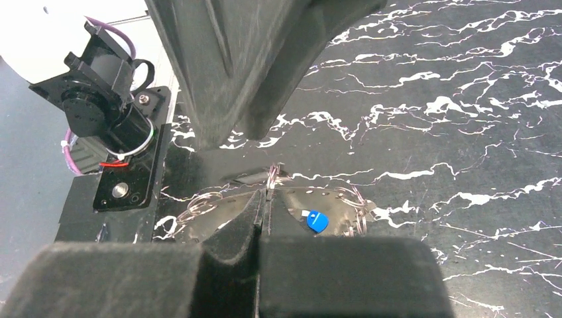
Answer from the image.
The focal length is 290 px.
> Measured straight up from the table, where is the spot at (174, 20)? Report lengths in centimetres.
Its height is 23.0 cm.
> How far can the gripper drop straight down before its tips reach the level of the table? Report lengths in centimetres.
I'd estimate 15.7 cm.
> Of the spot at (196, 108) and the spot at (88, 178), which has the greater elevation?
The spot at (196, 108) is higher.
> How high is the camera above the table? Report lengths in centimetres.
The camera is at 29.2 cm.
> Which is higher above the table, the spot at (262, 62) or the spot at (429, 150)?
It's the spot at (262, 62).
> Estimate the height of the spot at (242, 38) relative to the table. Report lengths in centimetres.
Its height is 22.4 cm.
